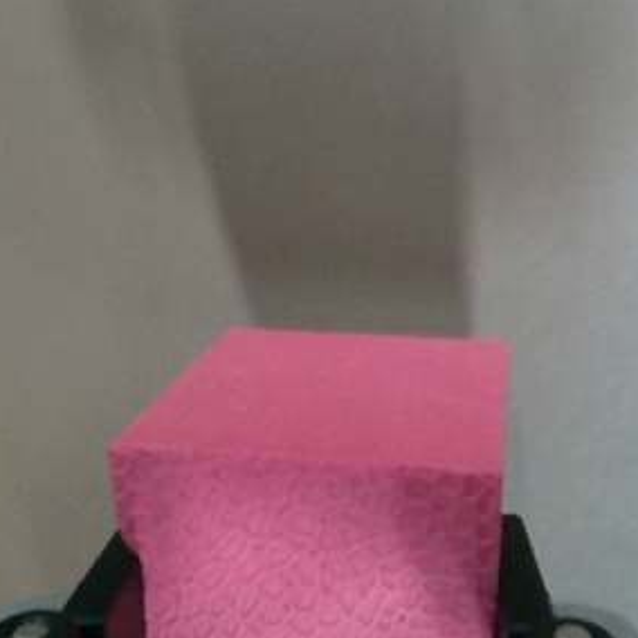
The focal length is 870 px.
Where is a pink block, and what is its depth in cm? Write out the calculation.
Position in the image: (311, 486)
Edges: (140, 557), (497, 557)
Size in the image = 497 − 140 = 357 px
Physical size ≈ 5.4 cm
Depth = focal length × physical size ÷ size in the image = 870 × 5.4 ÷ 357 = 13.2 cm
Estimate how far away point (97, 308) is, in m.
0.266
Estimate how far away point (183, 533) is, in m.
0.131
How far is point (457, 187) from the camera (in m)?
0.233
